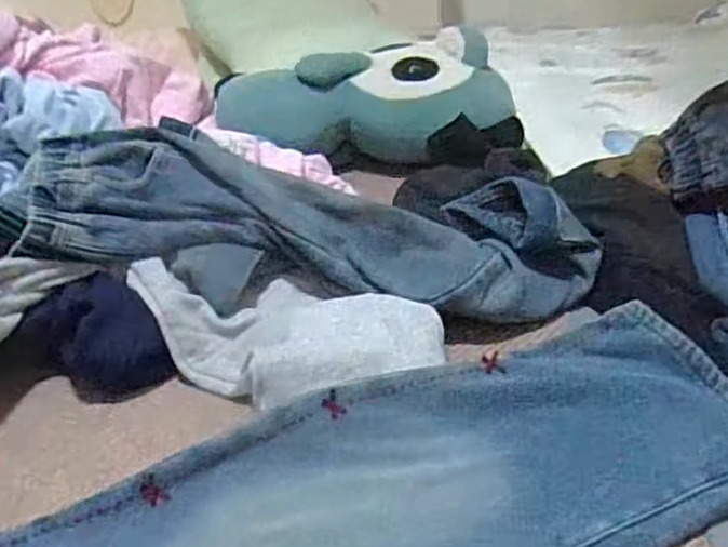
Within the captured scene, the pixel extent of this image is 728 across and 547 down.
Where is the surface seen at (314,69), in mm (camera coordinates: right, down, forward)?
(-82, -339, 1174)

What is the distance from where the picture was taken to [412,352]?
25.13 inches

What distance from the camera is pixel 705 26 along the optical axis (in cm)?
209.7

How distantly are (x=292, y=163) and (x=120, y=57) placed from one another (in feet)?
1.229

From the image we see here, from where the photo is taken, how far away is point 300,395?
0.581 meters

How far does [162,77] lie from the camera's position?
3.947ft

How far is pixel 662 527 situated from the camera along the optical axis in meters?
0.473

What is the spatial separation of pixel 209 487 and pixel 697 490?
0.353 meters

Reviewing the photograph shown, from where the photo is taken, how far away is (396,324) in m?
0.665

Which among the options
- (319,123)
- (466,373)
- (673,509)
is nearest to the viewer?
(673,509)

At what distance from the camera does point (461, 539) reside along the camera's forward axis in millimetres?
477

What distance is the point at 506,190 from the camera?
0.777 metres

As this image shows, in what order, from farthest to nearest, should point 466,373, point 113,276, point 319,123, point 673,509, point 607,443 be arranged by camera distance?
point 319,123
point 113,276
point 466,373
point 607,443
point 673,509

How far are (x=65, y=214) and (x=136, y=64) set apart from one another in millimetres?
499

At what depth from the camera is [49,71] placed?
3.442ft

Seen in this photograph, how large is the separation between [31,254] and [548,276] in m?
0.512

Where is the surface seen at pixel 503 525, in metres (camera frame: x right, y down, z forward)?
(0.096, 0.174, 0.486)

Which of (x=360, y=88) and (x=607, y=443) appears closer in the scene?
(x=607, y=443)

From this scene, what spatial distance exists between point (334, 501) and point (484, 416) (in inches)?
5.74

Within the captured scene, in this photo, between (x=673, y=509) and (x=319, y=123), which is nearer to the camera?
(x=673, y=509)

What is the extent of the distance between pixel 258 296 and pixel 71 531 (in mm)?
317

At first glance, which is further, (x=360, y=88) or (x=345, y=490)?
(x=360, y=88)

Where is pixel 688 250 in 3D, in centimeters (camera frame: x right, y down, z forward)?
(34.2, -2.4, 74.4)
